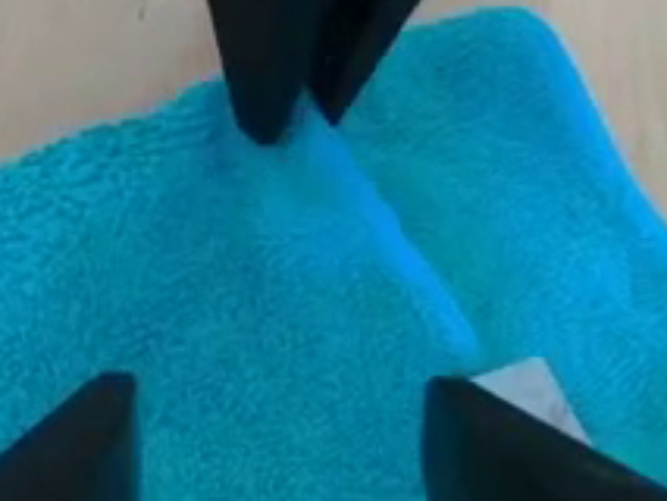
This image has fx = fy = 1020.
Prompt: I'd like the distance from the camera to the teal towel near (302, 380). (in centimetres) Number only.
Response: 20.4

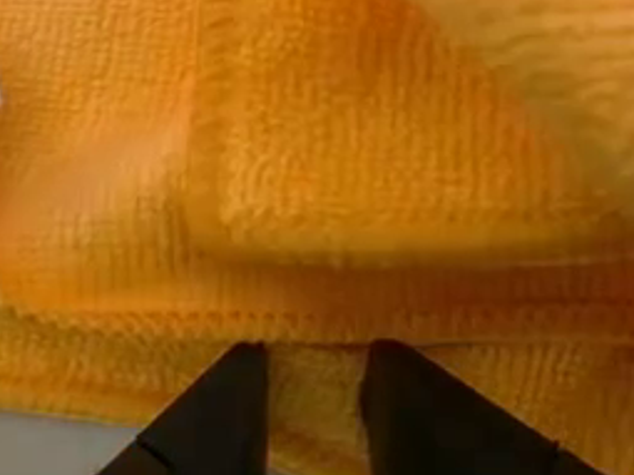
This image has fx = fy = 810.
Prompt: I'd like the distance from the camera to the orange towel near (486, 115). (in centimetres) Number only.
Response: 9.8

